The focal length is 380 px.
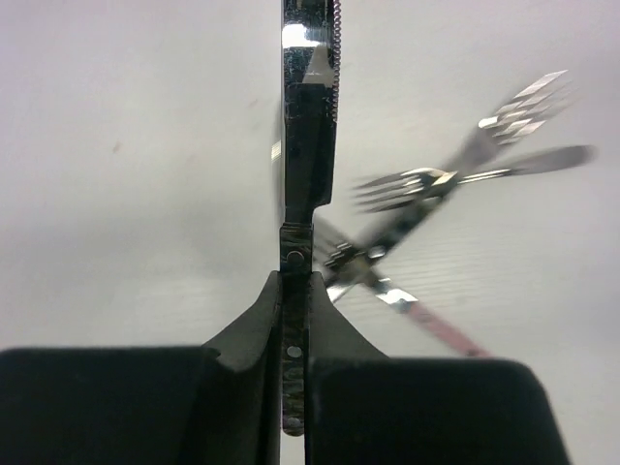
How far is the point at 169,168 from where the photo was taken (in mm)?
227

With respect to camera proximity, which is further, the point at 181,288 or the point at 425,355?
the point at 425,355

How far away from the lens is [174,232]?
233 millimetres

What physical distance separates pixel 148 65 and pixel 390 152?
0.504ft

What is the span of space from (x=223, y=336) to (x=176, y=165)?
16.7 centimetres

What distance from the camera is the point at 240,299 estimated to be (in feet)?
0.800

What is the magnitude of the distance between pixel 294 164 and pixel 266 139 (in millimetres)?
115

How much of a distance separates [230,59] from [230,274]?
0.130m

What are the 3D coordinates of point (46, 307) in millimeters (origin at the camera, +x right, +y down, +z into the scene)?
(-167, 45, 231)

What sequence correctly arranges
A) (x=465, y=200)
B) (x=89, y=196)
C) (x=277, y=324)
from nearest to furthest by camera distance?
(x=277, y=324) < (x=89, y=196) < (x=465, y=200)

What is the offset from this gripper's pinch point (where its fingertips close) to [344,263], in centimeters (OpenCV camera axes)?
(2.7, -0.6, 9.9)

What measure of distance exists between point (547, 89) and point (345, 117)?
13.6 centimetres

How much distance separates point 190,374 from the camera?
44mm

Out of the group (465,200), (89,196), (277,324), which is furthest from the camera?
(465,200)

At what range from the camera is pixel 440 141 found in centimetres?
24.3

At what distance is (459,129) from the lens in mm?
243

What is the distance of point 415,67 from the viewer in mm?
234

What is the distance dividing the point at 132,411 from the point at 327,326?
0.058 meters

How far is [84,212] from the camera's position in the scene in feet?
0.740

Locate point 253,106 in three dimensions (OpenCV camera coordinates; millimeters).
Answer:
(-38, -78, 227)

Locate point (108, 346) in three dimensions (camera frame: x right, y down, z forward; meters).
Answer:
(-0.133, 0.071, 0.239)

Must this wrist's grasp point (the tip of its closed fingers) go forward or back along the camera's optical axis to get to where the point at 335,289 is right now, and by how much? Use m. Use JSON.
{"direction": "forward", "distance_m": 0.101}

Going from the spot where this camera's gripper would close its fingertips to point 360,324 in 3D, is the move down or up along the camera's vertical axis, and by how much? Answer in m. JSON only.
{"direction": "down", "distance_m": 0.035}

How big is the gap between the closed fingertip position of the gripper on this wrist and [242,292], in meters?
0.103

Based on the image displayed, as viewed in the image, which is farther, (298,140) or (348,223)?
(348,223)

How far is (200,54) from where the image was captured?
22.0 cm
